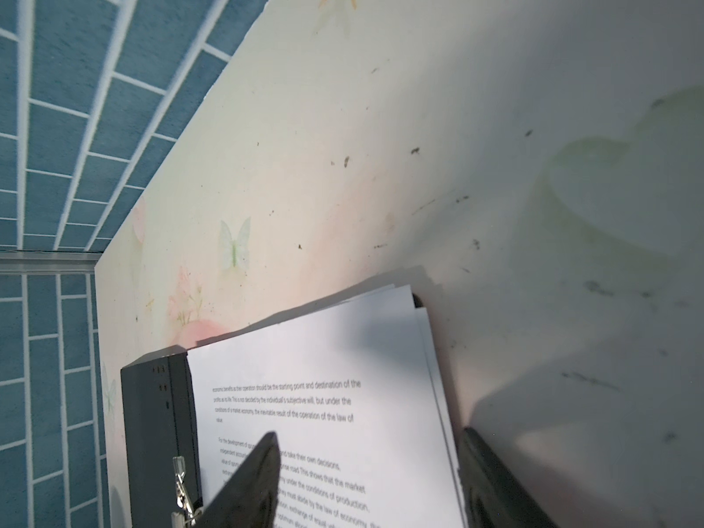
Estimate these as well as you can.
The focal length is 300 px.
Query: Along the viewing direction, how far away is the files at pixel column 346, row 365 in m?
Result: 0.124 m
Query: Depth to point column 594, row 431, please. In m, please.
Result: 0.070 m
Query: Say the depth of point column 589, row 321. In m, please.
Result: 0.072 m
